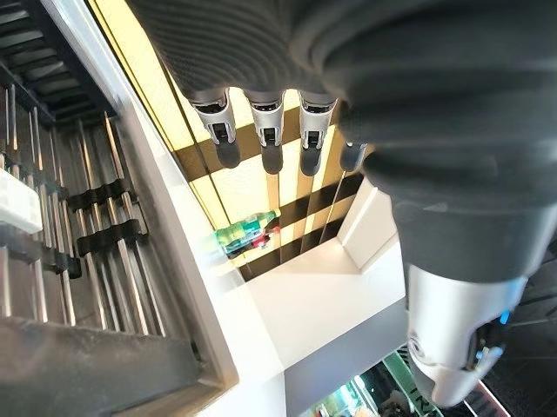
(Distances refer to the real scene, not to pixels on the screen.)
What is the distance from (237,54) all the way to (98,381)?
0.109m

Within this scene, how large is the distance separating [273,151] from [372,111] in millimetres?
114

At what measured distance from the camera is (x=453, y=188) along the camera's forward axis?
0.053m

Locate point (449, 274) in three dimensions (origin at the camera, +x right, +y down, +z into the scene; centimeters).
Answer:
(3.7, 1.1, 6.3)

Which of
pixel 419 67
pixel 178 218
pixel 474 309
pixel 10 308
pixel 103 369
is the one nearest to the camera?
pixel 419 67

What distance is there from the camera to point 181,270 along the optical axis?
0.968 feet

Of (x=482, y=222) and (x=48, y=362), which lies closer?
(x=482, y=222)

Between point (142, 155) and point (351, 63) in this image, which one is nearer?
point (351, 63)

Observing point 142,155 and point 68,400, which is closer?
point 68,400

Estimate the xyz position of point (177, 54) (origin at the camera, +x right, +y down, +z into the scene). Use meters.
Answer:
(-0.027, -0.043, 0.069)

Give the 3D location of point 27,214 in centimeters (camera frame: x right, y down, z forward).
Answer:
(-19.0, -0.8, 19.9)

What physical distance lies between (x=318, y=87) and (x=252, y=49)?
0.020 m

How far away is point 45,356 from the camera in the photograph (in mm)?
77

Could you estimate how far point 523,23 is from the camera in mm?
38

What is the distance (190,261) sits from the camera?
30.2 cm

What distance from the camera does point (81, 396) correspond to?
8.2 cm

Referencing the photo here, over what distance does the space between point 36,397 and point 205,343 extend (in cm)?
20.7

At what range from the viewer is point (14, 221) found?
0.188m

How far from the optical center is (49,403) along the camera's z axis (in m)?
0.071

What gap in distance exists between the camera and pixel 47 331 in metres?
0.081

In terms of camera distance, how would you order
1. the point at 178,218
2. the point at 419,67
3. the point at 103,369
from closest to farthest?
the point at 419,67 → the point at 103,369 → the point at 178,218

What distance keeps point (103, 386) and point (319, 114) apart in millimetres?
137
